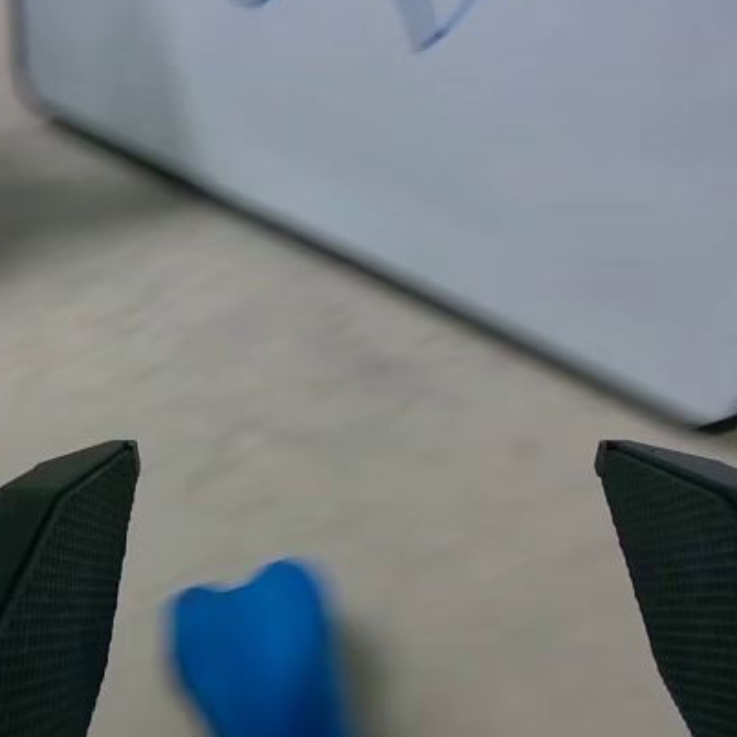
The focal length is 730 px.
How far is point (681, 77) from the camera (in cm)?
16.9
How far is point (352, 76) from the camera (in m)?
0.216
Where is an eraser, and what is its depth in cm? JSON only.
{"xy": [268, 684], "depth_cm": 14.0}
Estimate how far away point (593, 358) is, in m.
0.215
